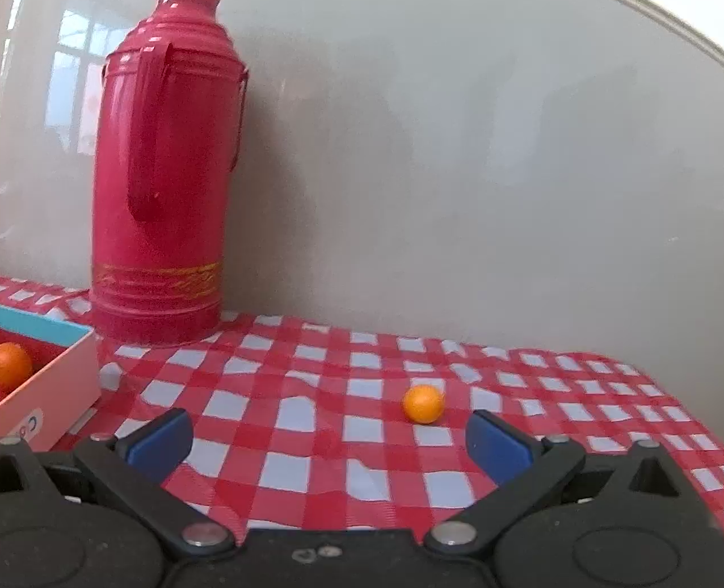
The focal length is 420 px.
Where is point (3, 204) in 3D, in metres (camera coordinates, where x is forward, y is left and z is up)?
(0.464, 0.545, 0.148)

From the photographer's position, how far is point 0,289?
41.1 centimetres

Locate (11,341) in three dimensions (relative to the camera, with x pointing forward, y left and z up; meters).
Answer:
(0.262, 0.292, -0.037)

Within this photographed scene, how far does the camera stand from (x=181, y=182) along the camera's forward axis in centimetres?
34.3

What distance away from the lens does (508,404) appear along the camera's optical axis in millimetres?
377

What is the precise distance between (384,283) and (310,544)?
46.5cm

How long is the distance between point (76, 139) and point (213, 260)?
0.975 ft

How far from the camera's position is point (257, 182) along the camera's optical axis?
0.479 m

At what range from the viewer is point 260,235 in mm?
495

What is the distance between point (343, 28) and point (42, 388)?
0.472 metres

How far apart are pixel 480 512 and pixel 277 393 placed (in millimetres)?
288

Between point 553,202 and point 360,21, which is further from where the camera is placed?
point 553,202

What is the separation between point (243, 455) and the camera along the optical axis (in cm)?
25.7

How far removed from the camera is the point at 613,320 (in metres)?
0.532

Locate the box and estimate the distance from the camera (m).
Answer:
(58, 377), 0.213 m

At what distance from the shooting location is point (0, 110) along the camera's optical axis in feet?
1.394

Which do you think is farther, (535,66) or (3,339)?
(535,66)
